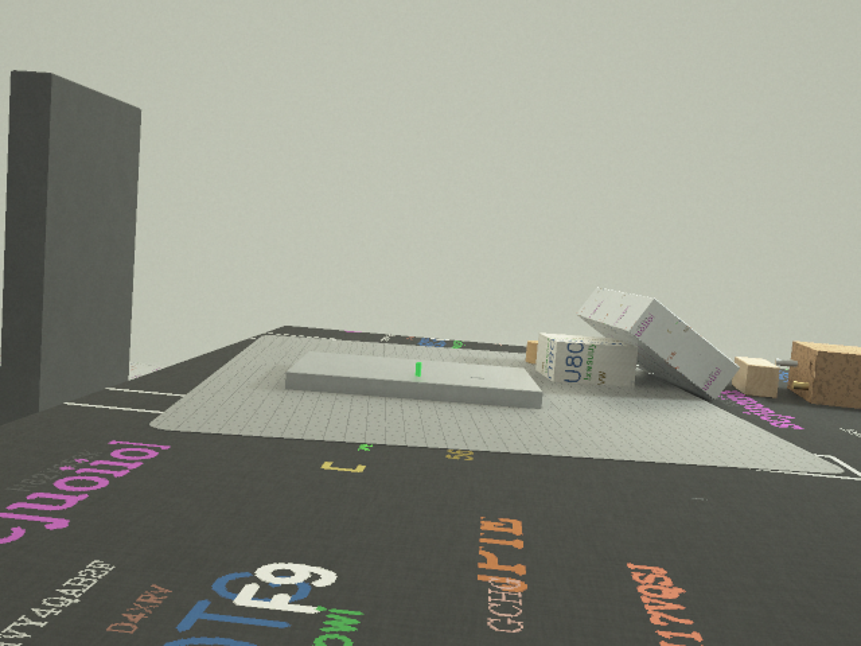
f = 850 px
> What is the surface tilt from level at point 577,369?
90°
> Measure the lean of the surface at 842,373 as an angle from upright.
0°
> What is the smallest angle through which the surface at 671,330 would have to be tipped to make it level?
90°
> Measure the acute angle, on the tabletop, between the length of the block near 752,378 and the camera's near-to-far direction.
9°
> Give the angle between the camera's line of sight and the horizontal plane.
5°
